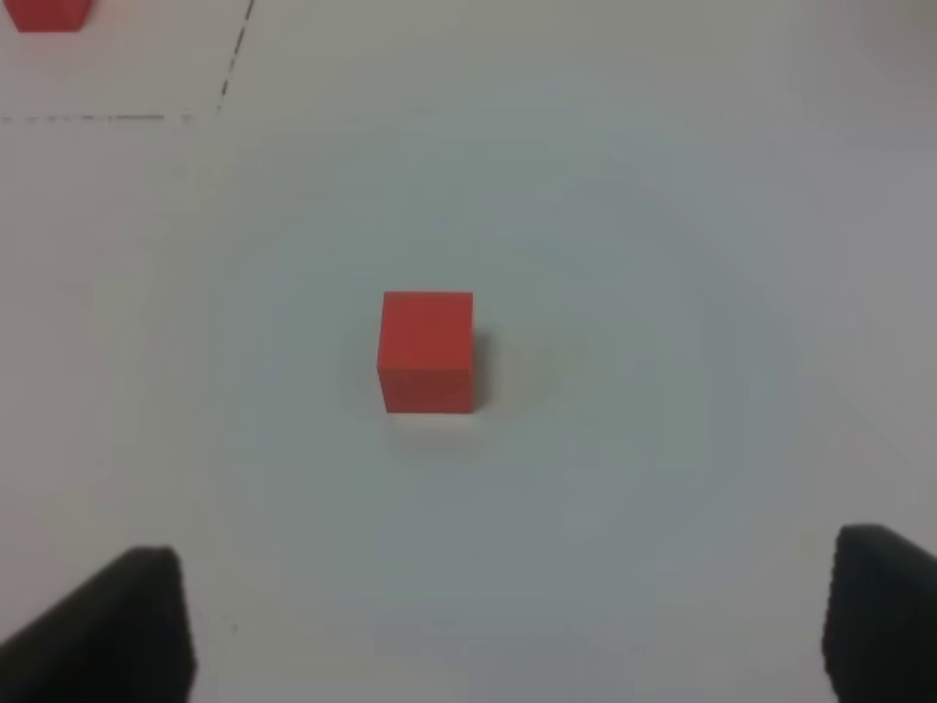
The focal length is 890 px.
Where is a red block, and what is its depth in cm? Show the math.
Location: (426, 353)
Edges: (426, 292), (426, 412)
Apparent size = 412 − 292 = 120 px
Real size ≈ 4.9 cm
Distance = focal length × real size ÷ apparent size = 890 × 4.9 ÷ 120 = 36.3 cm
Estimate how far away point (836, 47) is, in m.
0.504
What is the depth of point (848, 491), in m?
0.345
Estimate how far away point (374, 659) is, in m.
0.309
